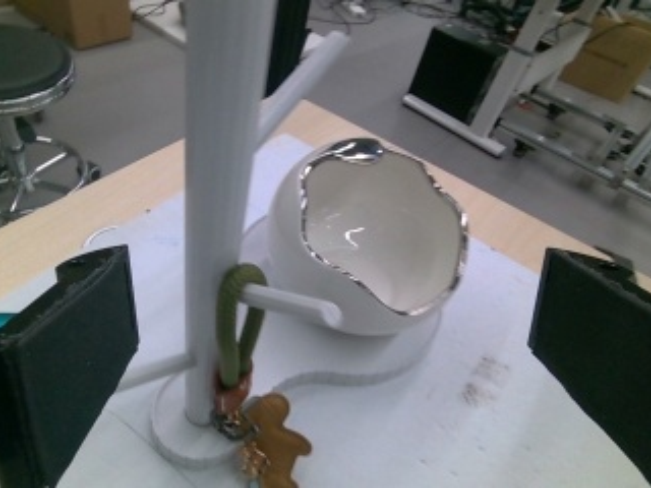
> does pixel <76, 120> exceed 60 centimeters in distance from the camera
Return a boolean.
true
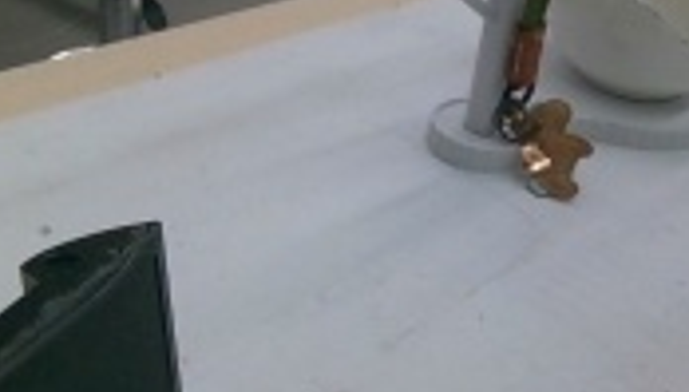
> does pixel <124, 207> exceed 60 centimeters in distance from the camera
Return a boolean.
false
